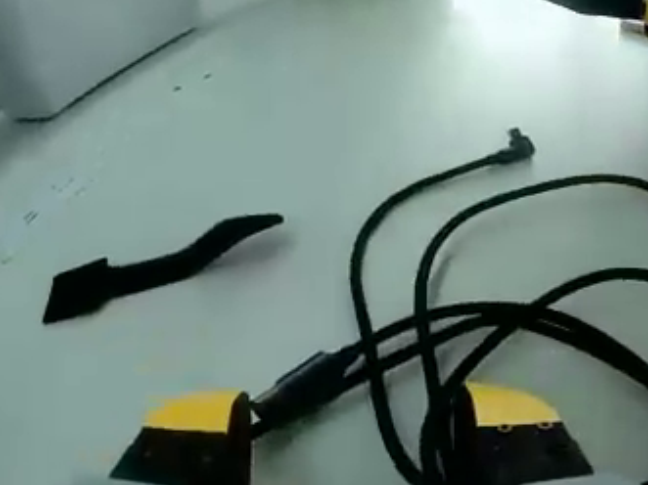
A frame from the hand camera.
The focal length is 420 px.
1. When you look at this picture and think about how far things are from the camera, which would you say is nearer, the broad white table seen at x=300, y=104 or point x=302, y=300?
Point x=302, y=300
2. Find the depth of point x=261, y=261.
Around 18.4 centimeters
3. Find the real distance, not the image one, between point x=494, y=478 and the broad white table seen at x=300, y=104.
Around 27.3 centimeters
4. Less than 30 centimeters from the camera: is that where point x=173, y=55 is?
No
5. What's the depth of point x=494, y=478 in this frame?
Around 6.8 centimeters
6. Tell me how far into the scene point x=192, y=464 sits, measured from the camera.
Around 7.6 centimeters
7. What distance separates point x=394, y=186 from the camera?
Around 20.2 centimeters
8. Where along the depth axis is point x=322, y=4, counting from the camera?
Around 54.5 centimeters
